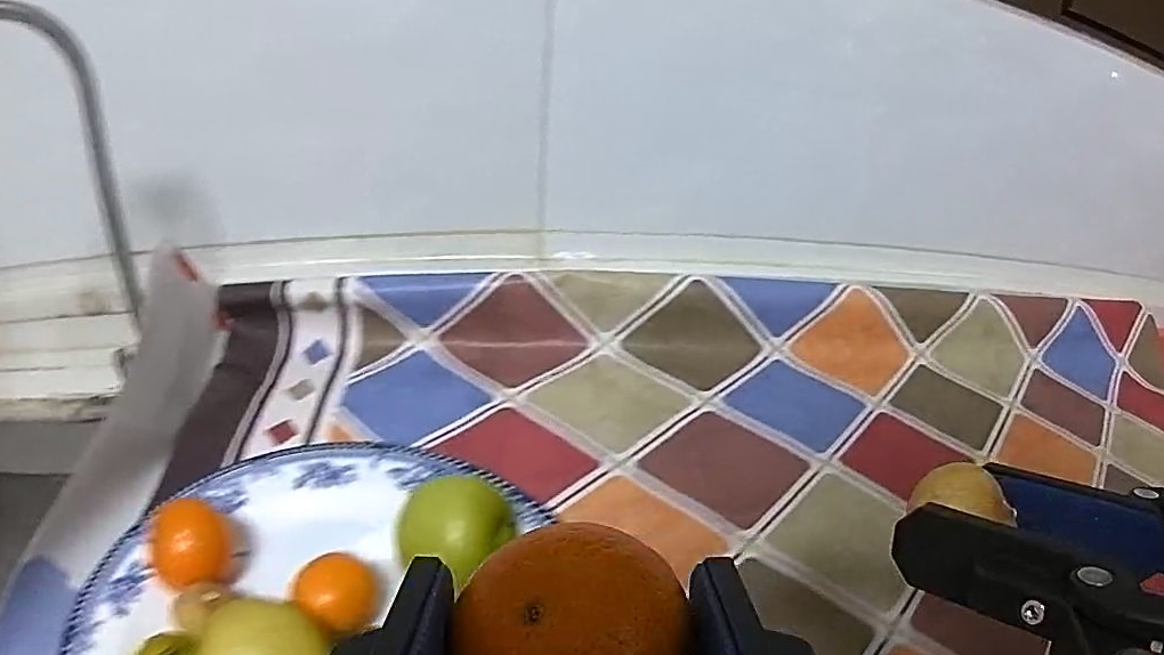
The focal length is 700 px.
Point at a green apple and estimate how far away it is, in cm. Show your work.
Pixel: (454, 518)
Endpoints: (419, 557), (493, 485)
Span in the image = √((493 − 419)² + (557 − 485)²) = 103 px
Physical span ≈ 3.9 cm
Depth = focal length × physical span ÷ span in the image = 700 × 3.9 ÷ 103 = 26.5 cm
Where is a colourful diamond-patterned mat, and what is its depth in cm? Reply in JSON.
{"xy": [807, 420], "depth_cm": 38.0}
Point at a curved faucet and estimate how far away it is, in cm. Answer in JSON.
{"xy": [88, 100], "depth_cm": 24.7}
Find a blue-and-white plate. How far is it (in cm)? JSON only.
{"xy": [121, 592], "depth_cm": 24.1}
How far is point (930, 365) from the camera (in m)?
0.44
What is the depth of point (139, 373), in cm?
30.2
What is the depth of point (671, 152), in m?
0.40
